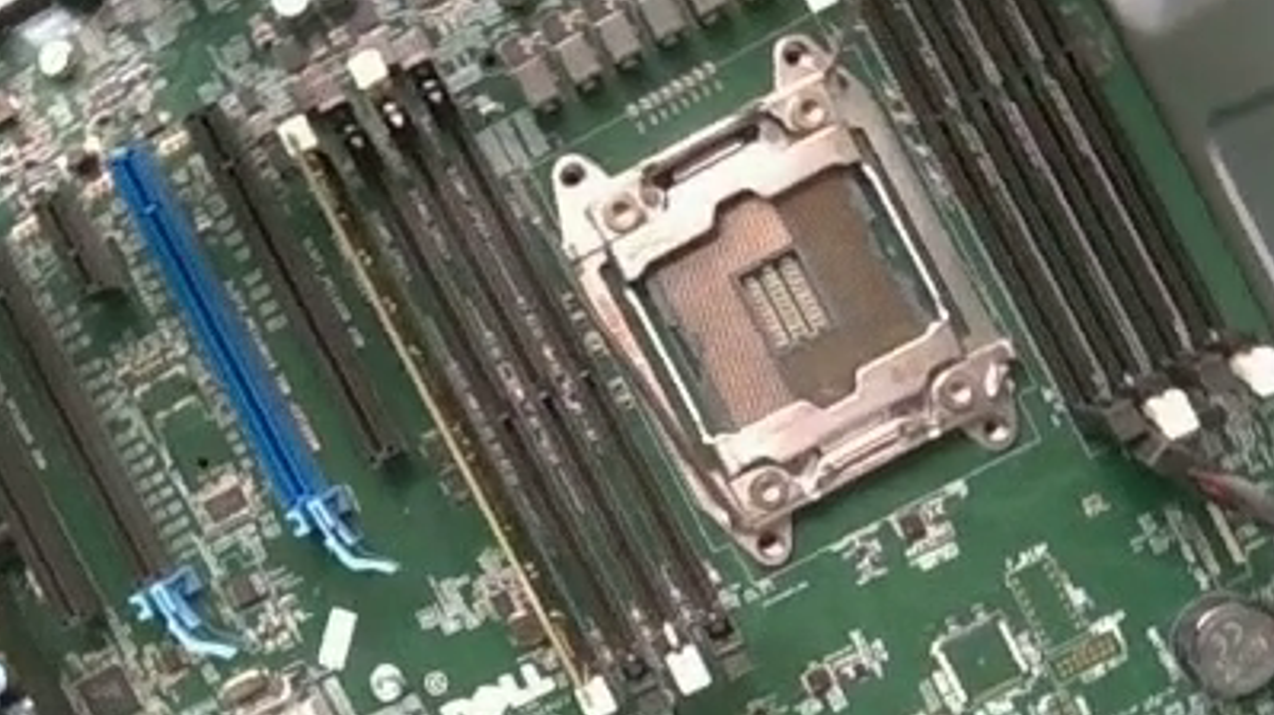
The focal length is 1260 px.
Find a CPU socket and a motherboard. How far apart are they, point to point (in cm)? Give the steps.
CPU socket: pixel (774, 272), depth ~ 28.2 cm
Motherboard: pixel (595, 295), depth ~ 28.5 cm
Difference in the image plane ~ 4.0 cm
Depth difference = 28.5 - 28.2 = 0.3 cm
Straight-line distance = sqrt(difference in the image plane**2 + depth difference**2) = sqrt(4.0**2 + 0.3**2) = 4.0 cm
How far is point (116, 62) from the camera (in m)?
0.294
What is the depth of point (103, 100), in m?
0.294
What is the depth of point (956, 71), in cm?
27.4
